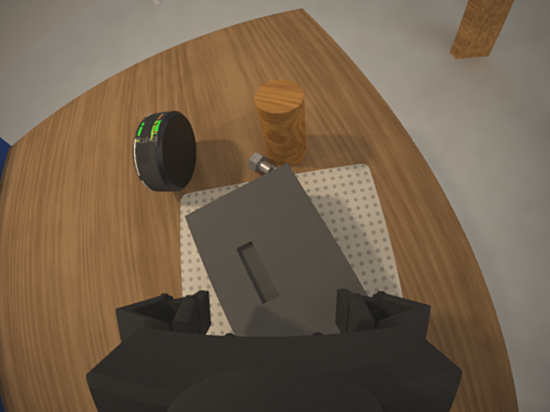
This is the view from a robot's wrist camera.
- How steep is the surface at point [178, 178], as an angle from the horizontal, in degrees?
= 90
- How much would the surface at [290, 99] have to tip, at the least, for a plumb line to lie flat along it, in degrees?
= 90
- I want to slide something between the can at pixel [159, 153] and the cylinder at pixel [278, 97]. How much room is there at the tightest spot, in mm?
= 83
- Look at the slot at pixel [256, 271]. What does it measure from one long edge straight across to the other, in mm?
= 13
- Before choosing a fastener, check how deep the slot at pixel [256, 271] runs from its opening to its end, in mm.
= 4
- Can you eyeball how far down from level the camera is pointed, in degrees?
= 67
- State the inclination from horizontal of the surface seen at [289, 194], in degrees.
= 0
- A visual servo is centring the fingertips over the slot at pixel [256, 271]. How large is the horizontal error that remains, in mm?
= 31
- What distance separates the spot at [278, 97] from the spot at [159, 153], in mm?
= 117
